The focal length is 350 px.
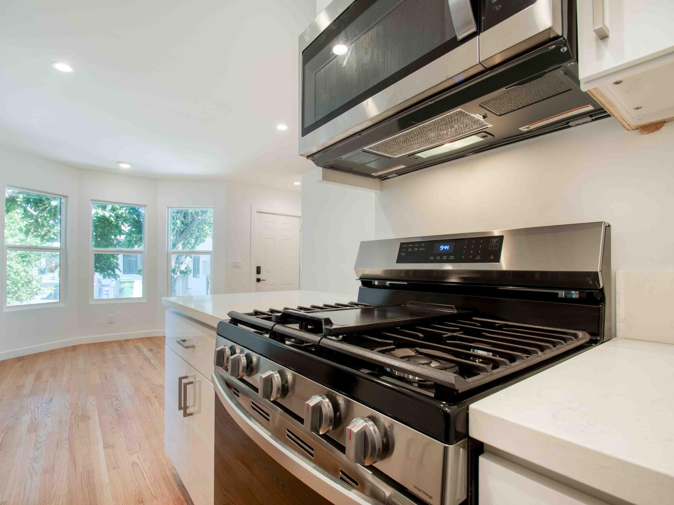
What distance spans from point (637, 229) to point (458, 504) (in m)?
0.80

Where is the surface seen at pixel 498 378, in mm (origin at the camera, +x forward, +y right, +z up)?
(488, 222, -174)

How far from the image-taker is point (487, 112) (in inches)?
34.7

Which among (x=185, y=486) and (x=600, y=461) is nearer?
(x=600, y=461)

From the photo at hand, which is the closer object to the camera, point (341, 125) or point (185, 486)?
point (341, 125)

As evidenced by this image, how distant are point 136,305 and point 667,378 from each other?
5.89 metres

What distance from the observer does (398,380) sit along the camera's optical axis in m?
0.51

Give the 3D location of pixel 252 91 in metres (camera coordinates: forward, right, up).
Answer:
(2.79, -0.70, 1.32)

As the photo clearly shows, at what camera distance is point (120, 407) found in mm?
2678

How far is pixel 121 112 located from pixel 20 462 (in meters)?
2.76

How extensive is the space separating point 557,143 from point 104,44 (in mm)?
2601

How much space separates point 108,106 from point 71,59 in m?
0.70

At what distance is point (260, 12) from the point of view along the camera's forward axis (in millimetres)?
1931

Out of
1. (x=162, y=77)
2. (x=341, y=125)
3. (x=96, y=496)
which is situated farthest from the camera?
(x=162, y=77)

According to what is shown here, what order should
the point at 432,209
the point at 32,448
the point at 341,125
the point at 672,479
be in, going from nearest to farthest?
1. the point at 672,479
2. the point at 341,125
3. the point at 432,209
4. the point at 32,448

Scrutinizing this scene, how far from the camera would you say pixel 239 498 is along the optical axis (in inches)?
34.5

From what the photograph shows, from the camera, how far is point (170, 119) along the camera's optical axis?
10.6ft

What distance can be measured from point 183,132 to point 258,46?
1.77 meters

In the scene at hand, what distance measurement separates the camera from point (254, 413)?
83 centimetres

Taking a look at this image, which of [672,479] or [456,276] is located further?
[456,276]

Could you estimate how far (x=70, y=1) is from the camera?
1.79m

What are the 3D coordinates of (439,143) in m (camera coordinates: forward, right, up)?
(1.09, 0.32, 0.34)

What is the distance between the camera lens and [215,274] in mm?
5481
